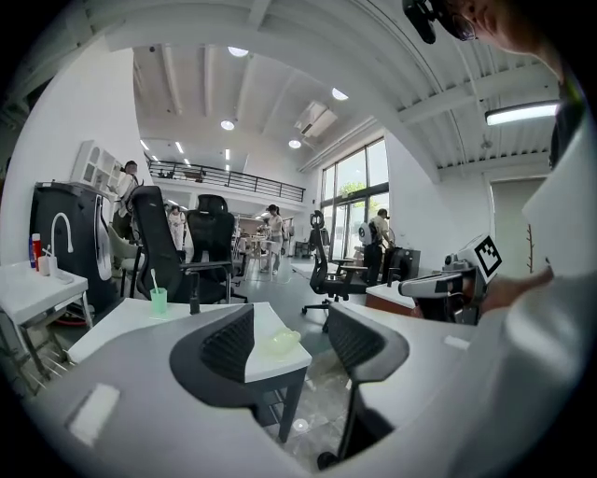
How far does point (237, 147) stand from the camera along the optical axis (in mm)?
5701

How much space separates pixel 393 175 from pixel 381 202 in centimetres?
89.7

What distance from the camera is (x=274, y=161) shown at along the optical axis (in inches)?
253.69

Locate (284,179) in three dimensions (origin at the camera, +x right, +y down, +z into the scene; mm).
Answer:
(-473, -2842, 6775)

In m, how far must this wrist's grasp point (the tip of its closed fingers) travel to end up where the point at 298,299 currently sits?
1.925

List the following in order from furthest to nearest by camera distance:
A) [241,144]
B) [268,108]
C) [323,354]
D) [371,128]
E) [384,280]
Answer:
[241,144] > [268,108] > [371,128] > [384,280] > [323,354]

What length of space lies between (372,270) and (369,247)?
0.433 m

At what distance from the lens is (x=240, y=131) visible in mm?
5402

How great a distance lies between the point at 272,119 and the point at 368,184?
4706 mm

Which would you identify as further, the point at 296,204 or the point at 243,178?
the point at 296,204

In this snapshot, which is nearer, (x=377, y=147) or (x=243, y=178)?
(x=377, y=147)

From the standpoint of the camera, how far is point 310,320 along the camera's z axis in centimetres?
131.5

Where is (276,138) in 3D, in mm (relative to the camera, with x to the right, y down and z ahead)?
(-875, -4810, 6085)

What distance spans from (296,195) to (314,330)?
6620 millimetres

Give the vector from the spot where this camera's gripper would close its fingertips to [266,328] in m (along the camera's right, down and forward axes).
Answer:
(-0.115, 0.298, 0.363)

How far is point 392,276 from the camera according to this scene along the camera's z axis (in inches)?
43.98

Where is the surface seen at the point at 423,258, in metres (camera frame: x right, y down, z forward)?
(2.764, 0.474, 2.347)

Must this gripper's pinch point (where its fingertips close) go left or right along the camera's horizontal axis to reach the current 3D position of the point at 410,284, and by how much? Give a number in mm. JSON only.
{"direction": "right", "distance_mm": 172}

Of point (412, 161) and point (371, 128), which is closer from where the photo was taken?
point (412, 161)

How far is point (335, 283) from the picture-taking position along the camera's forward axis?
1234 millimetres

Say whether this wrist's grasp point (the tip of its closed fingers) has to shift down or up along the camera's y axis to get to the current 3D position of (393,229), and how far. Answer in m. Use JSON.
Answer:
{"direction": "up", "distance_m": 0.225}

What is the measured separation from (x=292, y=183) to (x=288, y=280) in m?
5.566

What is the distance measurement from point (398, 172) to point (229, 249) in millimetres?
4184

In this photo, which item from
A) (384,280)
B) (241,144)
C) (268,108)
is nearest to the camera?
(384,280)

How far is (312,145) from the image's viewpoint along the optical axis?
225.04 inches

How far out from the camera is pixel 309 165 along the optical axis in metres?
6.433

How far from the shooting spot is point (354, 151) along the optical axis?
185.70 inches
